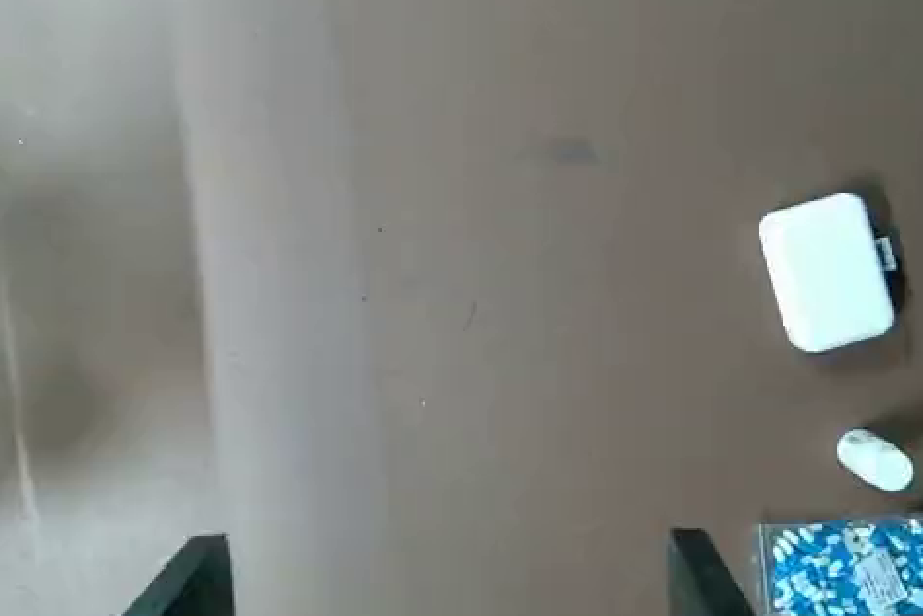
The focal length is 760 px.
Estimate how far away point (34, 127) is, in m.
0.60
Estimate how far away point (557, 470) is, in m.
0.59
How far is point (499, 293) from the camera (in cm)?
59.2
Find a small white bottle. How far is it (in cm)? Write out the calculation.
Pixel: (865, 455)
Edge pixels: (841, 437), (911, 484)
Apparent size = sqrt((911 - 841)**2 + (484 - 437)**2) = 84 px
True size ~ 6.1 cm
Distance from the camera = focal length * true size / apparent size = 760 * 6.1 / 84 = 55.2 cm
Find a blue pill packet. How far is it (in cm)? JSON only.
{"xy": [855, 572], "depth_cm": 57.6}
